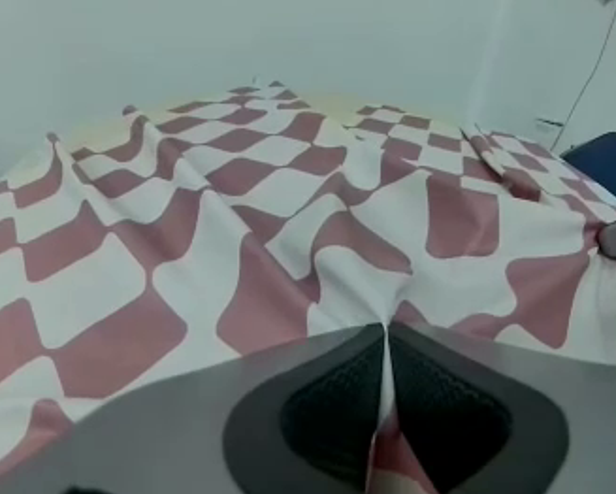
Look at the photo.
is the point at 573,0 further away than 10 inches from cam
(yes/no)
Yes.

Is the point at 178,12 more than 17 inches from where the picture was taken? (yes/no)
Yes.

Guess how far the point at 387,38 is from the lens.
34.4 inches from the camera.

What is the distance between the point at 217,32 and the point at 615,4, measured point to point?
Straight line: 77.5 inches.

